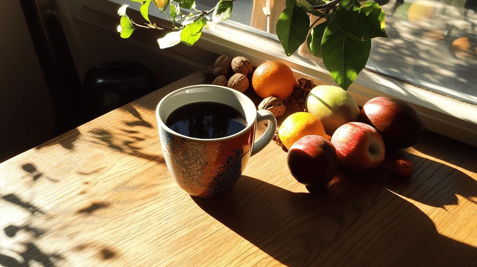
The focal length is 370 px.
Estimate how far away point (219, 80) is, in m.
0.865
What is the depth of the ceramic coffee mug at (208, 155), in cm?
54.7
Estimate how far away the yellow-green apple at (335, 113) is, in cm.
73.1
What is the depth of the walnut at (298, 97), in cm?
83.4
